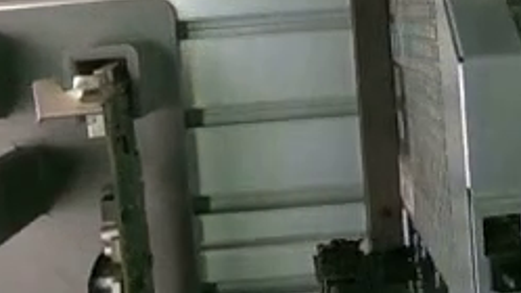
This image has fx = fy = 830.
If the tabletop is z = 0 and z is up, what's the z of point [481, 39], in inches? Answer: 6.4
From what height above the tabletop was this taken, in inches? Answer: 14.5
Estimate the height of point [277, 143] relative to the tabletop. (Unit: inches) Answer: 0.0
